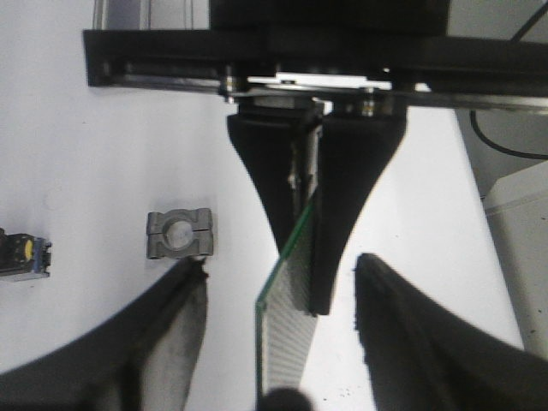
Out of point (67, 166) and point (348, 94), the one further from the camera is point (67, 166).
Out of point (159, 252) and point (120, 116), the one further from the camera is point (120, 116).
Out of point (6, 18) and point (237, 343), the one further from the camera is point (6, 18).
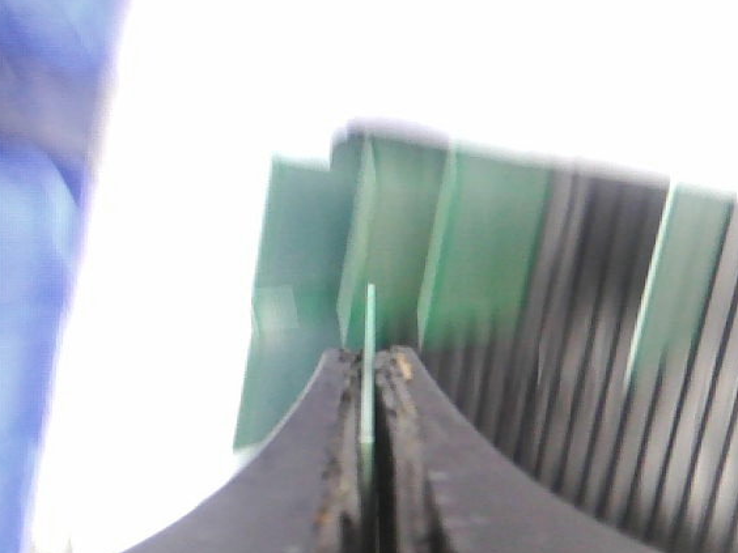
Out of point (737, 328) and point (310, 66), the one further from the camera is point (310, 66).
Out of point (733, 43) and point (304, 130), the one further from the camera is point (304, 130).
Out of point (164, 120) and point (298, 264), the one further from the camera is point (164, 120).
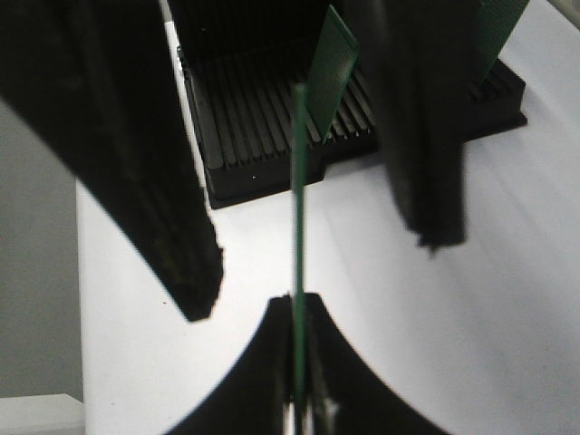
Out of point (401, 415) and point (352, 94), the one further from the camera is point (352, 94).
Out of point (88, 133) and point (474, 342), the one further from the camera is point (474, 342).
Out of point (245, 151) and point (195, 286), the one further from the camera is point (245, 151).
